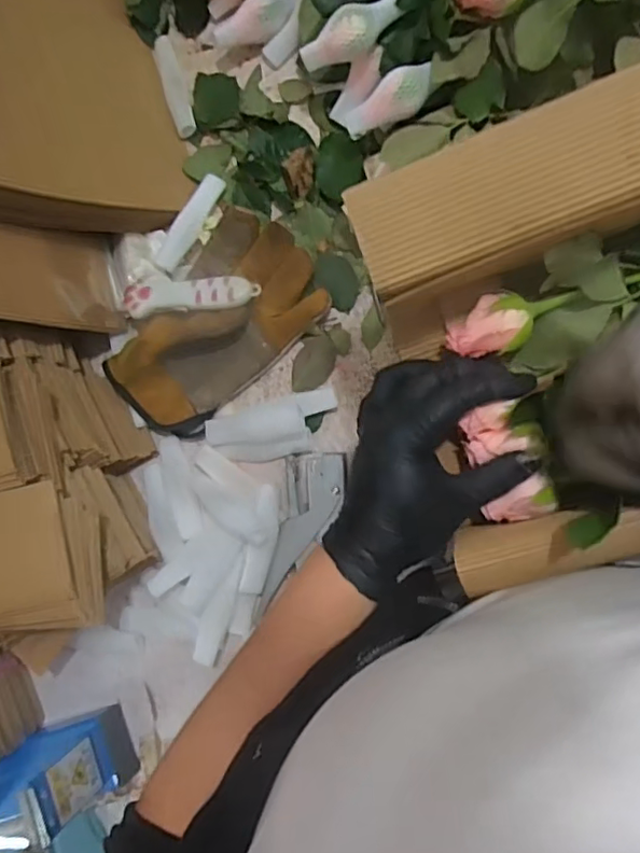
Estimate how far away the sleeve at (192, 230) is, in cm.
53.9
